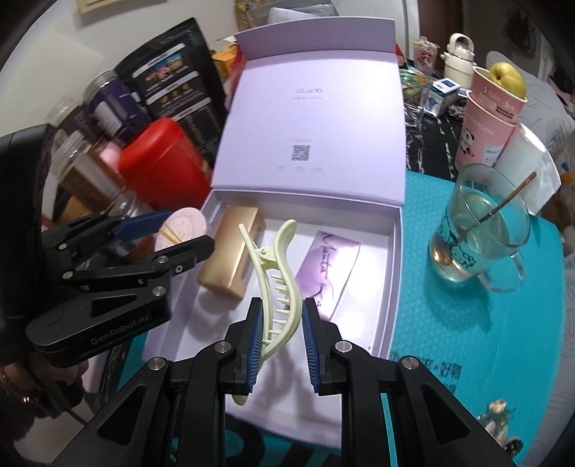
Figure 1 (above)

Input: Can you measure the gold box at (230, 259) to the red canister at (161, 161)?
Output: 5.5 inches.
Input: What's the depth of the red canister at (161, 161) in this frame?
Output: 8.5 inches.
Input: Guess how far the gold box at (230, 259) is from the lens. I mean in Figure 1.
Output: 8.9 inches.
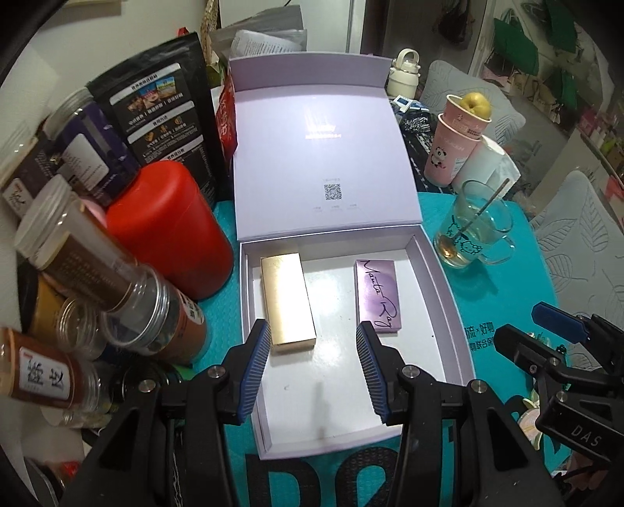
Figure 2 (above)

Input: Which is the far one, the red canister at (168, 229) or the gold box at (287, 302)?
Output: The gold box.
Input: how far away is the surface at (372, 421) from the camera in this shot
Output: 8.3 inches.
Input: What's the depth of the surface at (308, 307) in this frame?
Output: 9.3 inches.
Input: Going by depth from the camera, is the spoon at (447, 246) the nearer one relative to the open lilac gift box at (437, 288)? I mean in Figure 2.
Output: Nope.
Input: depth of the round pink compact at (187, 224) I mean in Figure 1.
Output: 6.3 inches.
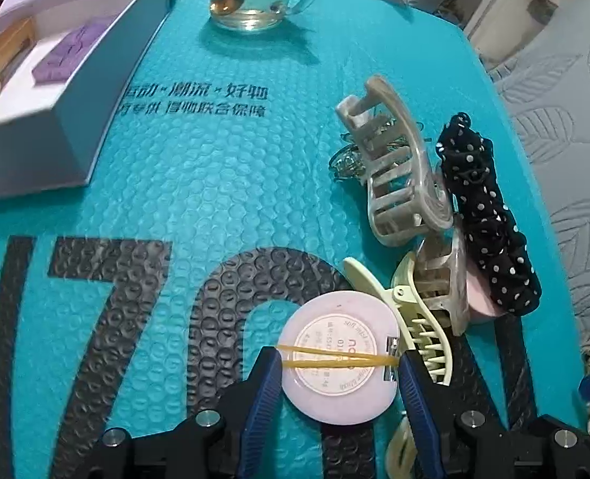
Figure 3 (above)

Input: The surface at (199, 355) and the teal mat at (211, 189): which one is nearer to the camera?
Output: The surface at (199, 355).
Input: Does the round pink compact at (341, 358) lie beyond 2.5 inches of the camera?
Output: Yep.
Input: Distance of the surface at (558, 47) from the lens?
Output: 10.3 inches.
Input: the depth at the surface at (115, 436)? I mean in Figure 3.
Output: 2.5 inches.
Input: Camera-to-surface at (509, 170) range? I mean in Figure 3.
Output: 8.5 inches.
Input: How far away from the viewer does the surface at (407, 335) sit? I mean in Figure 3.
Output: 4.9 inches.
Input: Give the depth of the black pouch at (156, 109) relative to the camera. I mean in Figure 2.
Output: 7.1 inches.
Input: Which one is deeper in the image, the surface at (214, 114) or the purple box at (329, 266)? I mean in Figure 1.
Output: The surface at (214, 114).
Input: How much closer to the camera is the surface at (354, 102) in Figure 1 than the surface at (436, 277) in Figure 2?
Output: 2.1 inches.
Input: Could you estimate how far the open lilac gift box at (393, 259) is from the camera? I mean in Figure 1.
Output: 7.6 inches.
